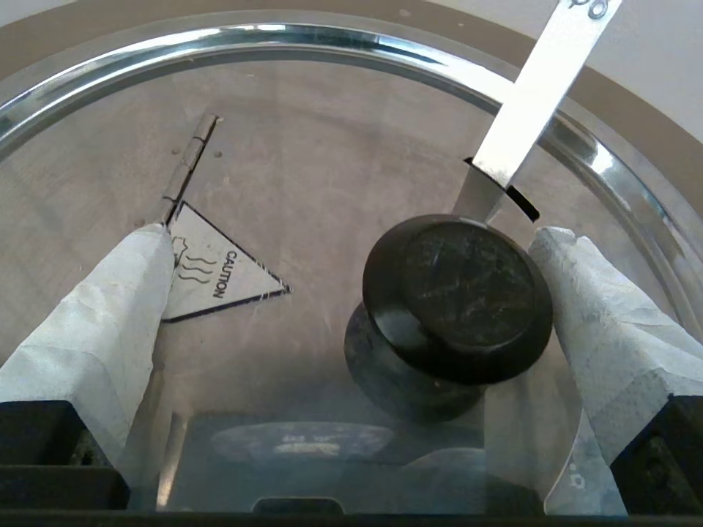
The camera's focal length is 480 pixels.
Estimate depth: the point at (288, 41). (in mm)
186
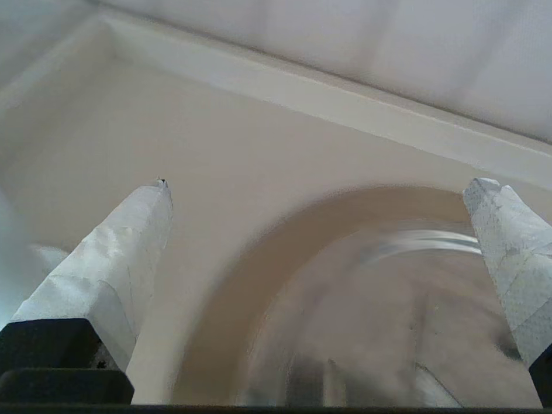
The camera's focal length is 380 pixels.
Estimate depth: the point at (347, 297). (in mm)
209
